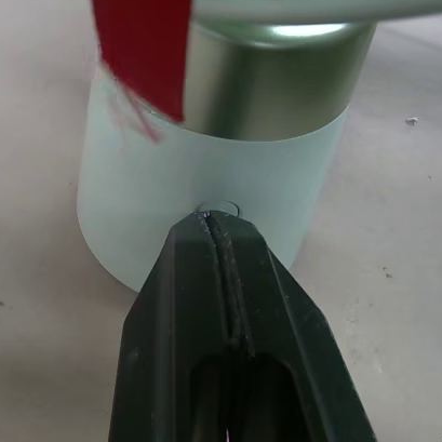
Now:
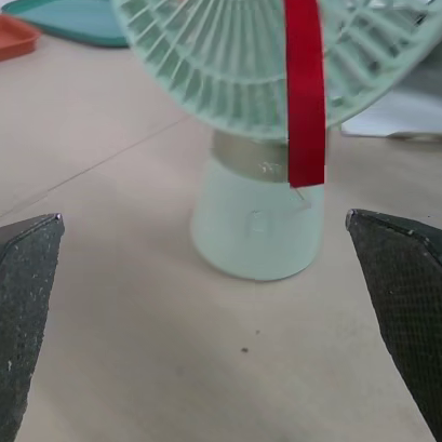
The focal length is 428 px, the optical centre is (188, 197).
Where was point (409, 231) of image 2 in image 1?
on the gripper
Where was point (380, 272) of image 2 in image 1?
on the gripper
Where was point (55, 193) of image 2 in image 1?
out of view
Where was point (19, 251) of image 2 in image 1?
on the gripper
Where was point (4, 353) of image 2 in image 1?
on the gripper
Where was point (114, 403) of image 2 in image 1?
out of view
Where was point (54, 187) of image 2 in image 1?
out of view
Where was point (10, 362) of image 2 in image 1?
on the gripper
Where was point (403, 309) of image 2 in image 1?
on the gripper
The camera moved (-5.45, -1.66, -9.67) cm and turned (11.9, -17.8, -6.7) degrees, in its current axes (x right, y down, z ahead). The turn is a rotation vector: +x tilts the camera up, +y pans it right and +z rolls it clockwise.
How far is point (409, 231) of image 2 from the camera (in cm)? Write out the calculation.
In image 1: it moves with the camera, so can't triangulate
Estimated depth ~ 7.8 cm
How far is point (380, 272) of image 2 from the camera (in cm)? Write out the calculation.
In image 1: it moves with the camera, so can't triangulate
Estimated depth ~ 8.8 cm
